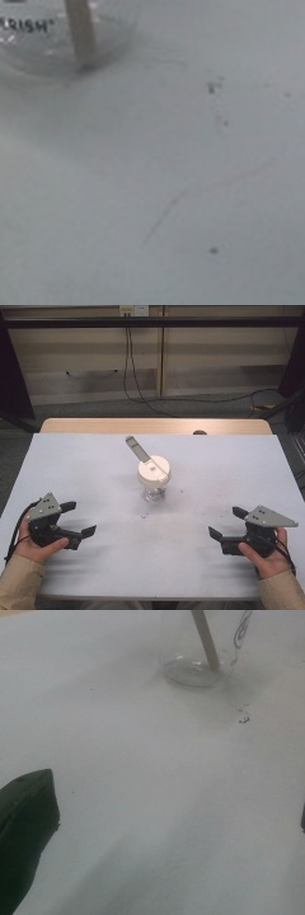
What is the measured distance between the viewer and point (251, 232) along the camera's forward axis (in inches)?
6.98

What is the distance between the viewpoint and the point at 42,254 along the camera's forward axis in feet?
0.577

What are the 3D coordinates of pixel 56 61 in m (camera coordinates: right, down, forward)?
(-0.040, -0.037, 0.250)

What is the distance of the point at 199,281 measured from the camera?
0.164m

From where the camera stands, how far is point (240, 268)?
16.7cm

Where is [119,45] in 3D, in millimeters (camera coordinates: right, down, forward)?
(-14, -46, 265)

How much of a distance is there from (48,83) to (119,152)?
0.058 meters

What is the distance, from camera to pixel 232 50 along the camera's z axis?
0.262 meters

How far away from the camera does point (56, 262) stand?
0.173 metres

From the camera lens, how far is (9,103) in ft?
0.790

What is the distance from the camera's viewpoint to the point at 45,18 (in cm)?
23.3

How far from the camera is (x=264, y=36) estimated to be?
269 millimetres

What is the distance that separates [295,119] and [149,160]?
0.057 metres

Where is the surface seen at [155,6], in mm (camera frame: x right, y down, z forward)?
(1, -71, 300)

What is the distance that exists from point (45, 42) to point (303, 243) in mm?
131
